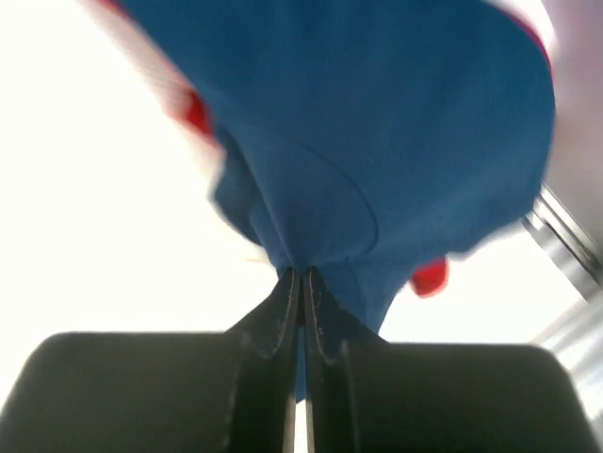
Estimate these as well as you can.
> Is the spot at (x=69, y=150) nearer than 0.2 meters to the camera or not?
no
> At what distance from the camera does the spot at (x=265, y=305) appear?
0.098 meters
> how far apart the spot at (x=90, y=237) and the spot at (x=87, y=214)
0.026 meters
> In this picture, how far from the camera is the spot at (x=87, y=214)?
0.411 meters
